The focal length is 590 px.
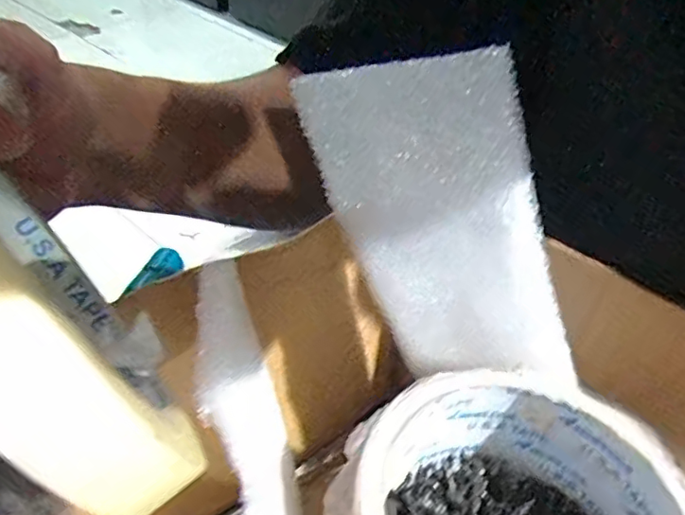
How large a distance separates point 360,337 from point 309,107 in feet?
0.345

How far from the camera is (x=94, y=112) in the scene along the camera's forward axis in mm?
210

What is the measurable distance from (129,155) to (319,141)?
95 millimetres

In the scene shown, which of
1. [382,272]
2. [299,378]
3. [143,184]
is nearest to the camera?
[382,272]

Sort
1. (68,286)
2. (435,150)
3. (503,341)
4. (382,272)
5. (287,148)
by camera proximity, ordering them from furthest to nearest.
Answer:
(287,148), (382,272), (503,341), (435,150), (68,286)

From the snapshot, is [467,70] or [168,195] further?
[168,195]

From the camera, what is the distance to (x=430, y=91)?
15.0 centimetres

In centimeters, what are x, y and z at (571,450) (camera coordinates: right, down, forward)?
(7.1, 5.9, 18.1)

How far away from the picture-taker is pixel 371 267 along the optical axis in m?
0.211

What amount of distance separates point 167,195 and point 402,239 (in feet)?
0.436

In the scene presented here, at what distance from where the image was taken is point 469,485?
0.620 ft

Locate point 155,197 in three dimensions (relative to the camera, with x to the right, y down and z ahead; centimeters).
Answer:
(-8.5, -2.7, 26.8)

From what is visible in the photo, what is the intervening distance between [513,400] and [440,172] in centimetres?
7.5

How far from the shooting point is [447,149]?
0.511 feet

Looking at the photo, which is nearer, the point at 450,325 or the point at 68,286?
the point at 68,286

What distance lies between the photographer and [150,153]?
249 mm

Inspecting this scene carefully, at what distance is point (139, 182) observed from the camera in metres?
0.254

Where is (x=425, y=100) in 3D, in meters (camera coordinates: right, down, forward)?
(0.021, -0.040, 0.152)

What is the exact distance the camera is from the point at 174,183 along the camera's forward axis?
0.271 meters

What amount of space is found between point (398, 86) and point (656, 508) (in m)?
0.133

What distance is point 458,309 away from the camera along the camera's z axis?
0.189m

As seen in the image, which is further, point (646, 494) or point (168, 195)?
point (168, 195)

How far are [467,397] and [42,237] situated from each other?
124 mm
